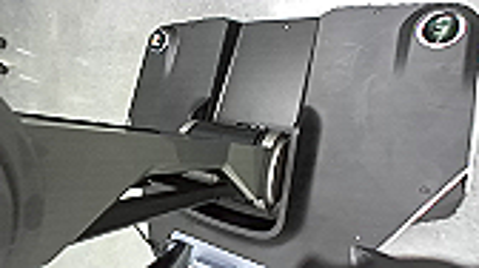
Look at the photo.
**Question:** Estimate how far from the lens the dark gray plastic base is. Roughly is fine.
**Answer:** About 378 millimetres.

